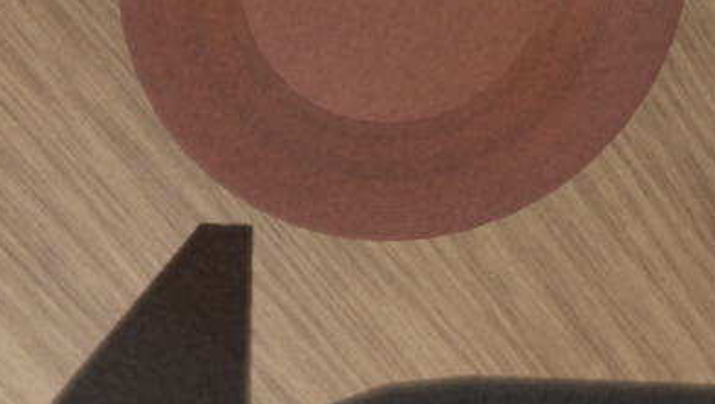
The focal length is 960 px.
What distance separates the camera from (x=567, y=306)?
37.3 centimetres

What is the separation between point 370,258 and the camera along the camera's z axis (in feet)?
1.17

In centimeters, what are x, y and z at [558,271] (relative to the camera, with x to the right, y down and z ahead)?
(7.3, 2.5, 36.6)

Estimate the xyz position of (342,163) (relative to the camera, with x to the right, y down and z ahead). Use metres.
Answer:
(-0.005, -0.013, 0.327)

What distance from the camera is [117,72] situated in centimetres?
31.5

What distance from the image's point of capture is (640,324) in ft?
1.25

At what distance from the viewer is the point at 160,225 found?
34.2 cm

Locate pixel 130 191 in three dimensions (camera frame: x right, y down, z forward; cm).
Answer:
(-8.1, -0.4, 33.5)

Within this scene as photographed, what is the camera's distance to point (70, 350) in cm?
36.1

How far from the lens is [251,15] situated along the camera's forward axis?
1.009 feet

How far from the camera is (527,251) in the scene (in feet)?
1.19

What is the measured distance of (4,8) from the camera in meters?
0.30
